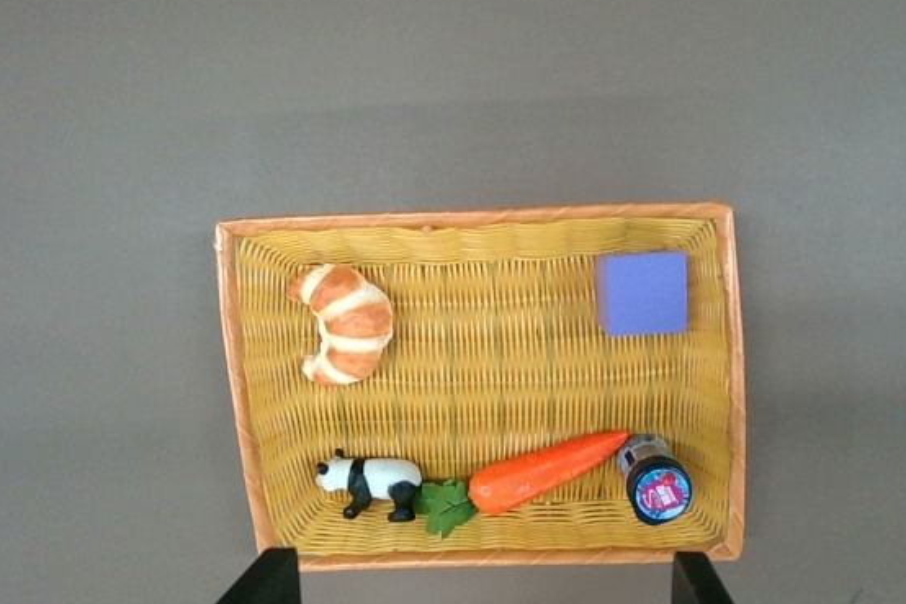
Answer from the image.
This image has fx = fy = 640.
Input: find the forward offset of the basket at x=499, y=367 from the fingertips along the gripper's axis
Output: 38.8 cm.
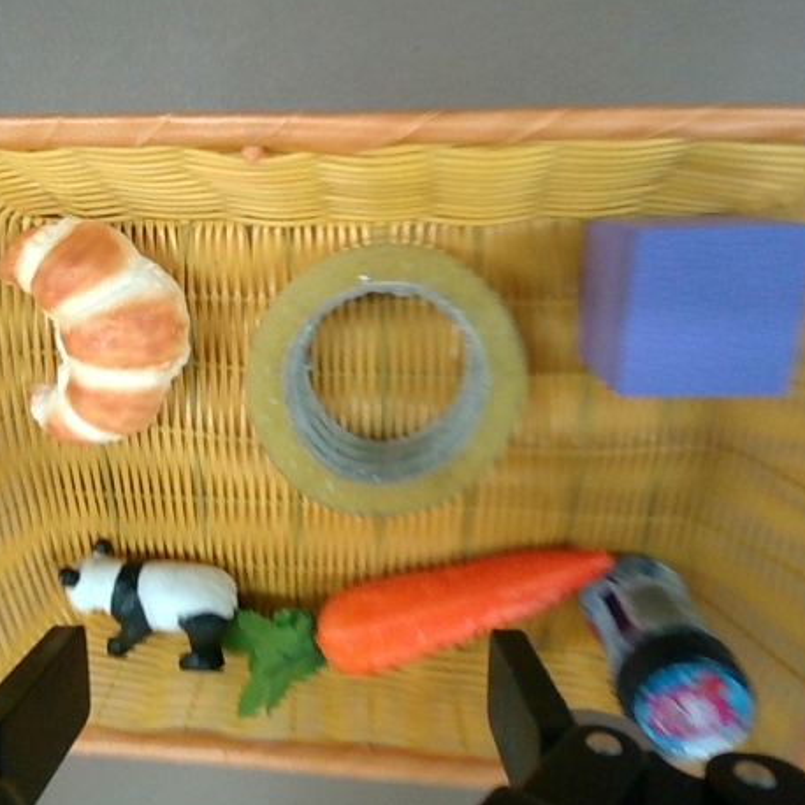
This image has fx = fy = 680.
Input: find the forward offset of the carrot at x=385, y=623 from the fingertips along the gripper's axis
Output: 15.4 cm.
